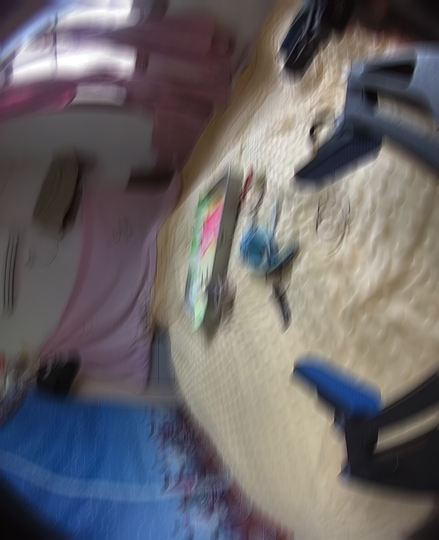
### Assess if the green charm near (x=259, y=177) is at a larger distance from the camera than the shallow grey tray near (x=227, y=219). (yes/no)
no

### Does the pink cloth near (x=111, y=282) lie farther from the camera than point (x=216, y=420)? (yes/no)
yes

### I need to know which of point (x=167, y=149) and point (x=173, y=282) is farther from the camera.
point (x=167, y=149)

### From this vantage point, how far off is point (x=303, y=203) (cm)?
approx. 24.1 cm

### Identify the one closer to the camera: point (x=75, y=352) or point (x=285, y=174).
point (x=285, y=174)

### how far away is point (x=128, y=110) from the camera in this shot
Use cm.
approx. 93.9 cm

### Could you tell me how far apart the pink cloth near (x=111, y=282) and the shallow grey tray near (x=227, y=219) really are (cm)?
approx. 162.0 cm

